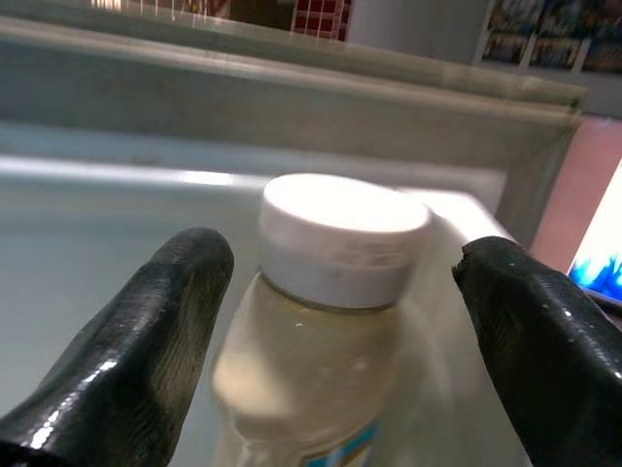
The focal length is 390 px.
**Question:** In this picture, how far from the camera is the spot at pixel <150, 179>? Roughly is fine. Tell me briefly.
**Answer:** Roughly 12 centimetres from the viewpoint.

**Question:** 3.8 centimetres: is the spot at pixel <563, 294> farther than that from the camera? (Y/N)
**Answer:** Y

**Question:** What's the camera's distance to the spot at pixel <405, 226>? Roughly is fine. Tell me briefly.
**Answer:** 9 centimetres from the camera.

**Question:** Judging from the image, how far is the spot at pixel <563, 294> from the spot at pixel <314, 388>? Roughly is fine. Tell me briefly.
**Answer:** It comes to 6 centimetres.

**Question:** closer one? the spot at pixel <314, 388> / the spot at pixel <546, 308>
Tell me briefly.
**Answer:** The spot at pixel <546, 308> is in front.

